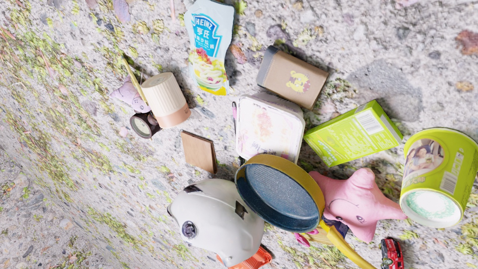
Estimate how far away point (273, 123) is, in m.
0.657
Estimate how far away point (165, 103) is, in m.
0.765
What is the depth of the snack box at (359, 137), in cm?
61.5
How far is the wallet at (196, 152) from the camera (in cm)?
92.1
